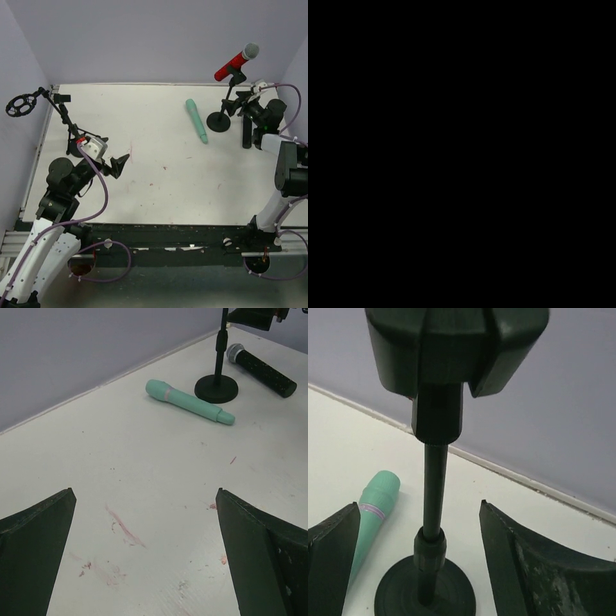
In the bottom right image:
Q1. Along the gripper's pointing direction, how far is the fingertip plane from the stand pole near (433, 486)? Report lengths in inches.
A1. 0.2 inches.

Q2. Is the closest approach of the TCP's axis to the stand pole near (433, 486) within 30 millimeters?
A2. Yes.

